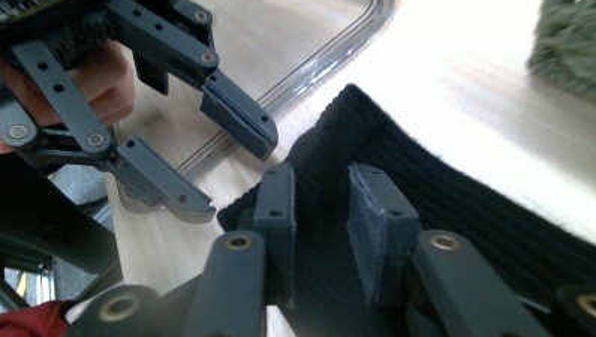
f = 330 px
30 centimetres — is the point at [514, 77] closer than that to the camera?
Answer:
Yes.
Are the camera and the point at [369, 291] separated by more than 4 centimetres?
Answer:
Yes.
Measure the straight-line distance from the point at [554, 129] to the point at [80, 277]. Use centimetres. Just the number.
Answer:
138.2
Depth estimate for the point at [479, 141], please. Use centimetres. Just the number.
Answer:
12.6
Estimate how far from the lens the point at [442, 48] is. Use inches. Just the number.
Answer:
6.1
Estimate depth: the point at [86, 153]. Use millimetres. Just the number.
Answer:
111
